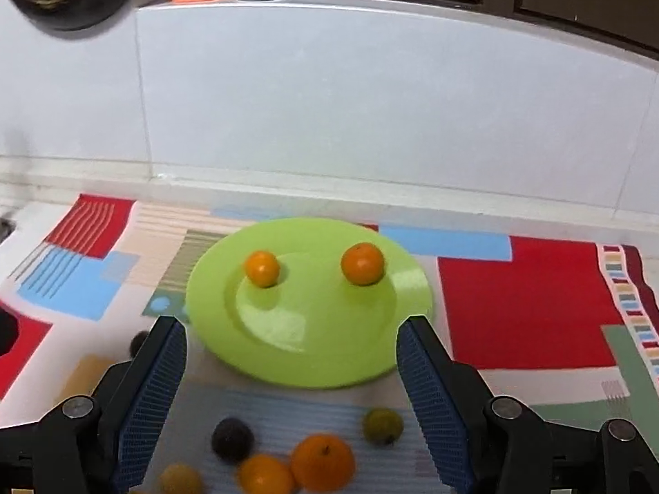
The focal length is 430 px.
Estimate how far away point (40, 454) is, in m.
0.058
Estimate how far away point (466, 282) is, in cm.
40.1
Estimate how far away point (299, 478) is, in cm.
21.8
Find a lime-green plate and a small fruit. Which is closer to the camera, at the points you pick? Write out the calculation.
Lime-green plate: at (313, 331), depth ≈ 34.6 cm
Small fruit: at (321, 461), depth ≈ 21.8 cm
Comparison: 21.8 < 34.6
Closer to the camera: small fruit
